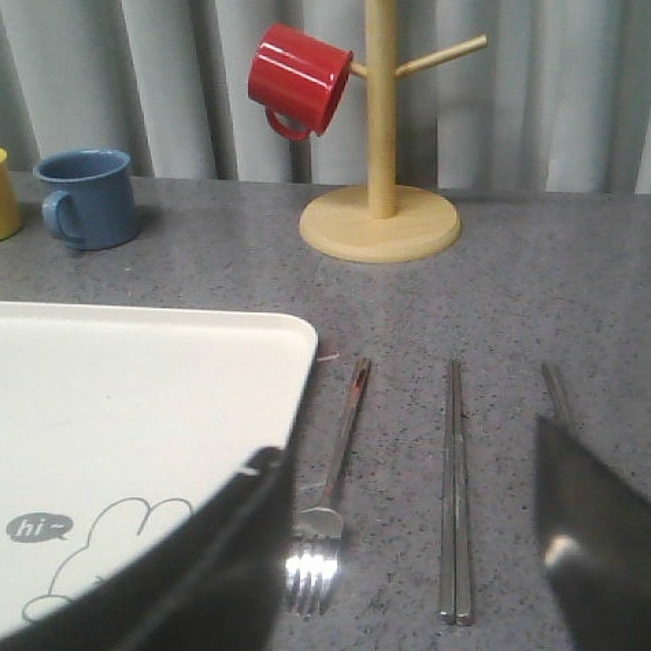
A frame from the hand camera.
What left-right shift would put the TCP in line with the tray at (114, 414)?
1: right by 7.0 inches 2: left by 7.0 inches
2
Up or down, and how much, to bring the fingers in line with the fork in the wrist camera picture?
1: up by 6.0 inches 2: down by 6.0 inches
2
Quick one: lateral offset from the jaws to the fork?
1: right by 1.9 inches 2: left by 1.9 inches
2
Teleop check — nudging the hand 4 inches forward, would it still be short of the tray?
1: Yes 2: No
1
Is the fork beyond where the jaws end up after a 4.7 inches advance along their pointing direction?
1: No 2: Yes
2
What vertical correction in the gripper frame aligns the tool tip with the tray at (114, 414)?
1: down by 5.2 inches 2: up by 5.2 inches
1
